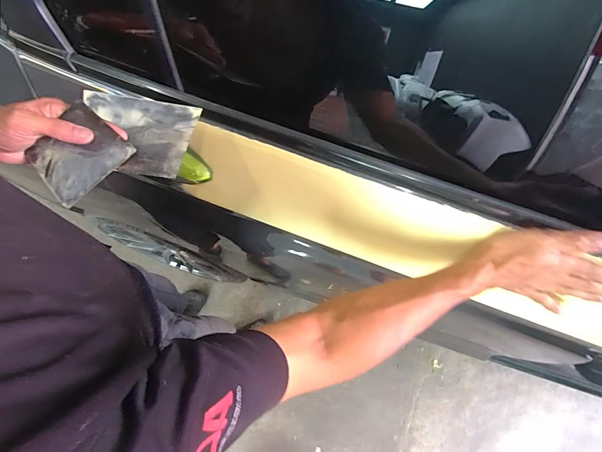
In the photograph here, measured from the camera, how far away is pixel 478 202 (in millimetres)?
401

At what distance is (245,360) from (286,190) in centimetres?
28.6

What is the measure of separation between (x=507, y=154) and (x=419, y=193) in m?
0.492

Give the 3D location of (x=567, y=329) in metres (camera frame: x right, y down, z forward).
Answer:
(0.426, 0.165, 0.502)

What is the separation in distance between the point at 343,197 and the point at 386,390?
1028mm

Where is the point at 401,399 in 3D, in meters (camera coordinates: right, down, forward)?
(0.376, 0.653, 1.178)

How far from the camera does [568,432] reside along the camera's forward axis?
44.56 inches

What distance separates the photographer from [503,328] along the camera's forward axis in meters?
0.636

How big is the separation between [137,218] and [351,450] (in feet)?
3.618

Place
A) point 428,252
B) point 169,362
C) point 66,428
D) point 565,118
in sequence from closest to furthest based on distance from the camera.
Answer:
point 66,428 < point 169,362 < point 428,252 < point 565,118

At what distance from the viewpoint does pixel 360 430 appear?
3.858 ft

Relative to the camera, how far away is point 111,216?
0.893 metres

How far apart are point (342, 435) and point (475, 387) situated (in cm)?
54.4

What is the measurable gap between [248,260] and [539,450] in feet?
4.079

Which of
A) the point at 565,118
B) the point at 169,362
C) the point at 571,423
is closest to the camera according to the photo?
the point at 169,362

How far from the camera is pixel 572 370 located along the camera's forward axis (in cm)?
90.9

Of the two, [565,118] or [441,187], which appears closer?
[441,187]

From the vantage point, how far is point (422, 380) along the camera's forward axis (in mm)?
1202

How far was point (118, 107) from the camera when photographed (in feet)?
1.325

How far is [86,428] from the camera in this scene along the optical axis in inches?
6.08

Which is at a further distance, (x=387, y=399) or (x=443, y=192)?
(x=387, y=399)

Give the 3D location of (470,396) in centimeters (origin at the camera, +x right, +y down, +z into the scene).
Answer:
(65.0, 65.3, 120.1)
